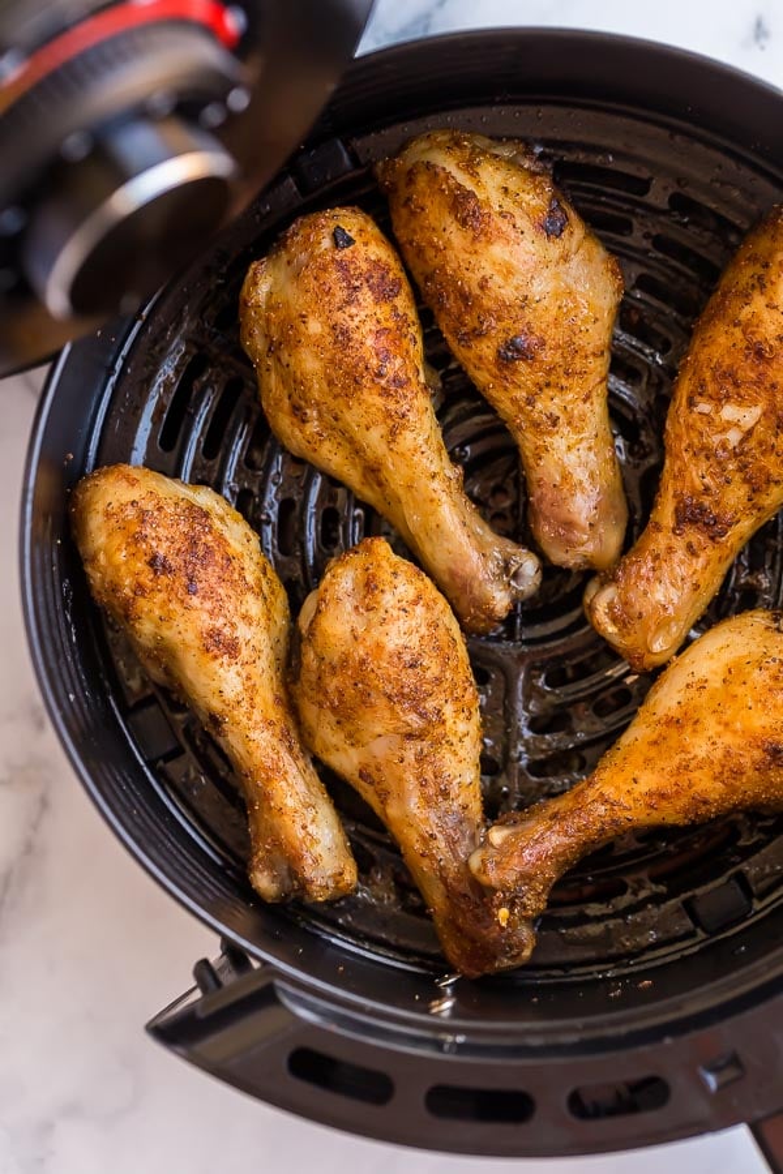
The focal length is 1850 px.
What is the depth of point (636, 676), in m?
0.545
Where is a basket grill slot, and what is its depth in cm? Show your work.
Position in the image: (182, 401)
Edge pixels: (163, 450), (201, 351)
Size in pixels = sqrt((201 - 163)**2 + (450 - 351)**2) = 106 px
Actual size ~ 3.1 cm
Distance = focal length * actual size / size in pixels = 1850 * 3.1 / 106 = 54.1 cm
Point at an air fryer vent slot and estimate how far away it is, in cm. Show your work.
Position in the image: (479, 1104)
Edge pixels: (426, 1100), (534, 1108)
Size in pixels = sqrt((534 - 426)**2 + (1108 - 1100)**2) = 108 px
Actual size ~ 2.8 cm
Distance = focal length * actual size / size in pixels = 1850 * 2.8 / 108 = 48.0 cm
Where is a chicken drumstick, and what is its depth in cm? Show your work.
Position in the image: (520, 322)
Edge pixels: (449, 131), (610, 561)
Size in pixels = sqrt((610 - 449)**2 + (561 - 131)**2) = 459 px
Actual size ~ 12.6 cm
Distance = focal length * actual size / size in pixels = 1850 * 12.6 / 459 = 50.8 cm
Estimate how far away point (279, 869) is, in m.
0.511
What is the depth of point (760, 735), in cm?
49.1
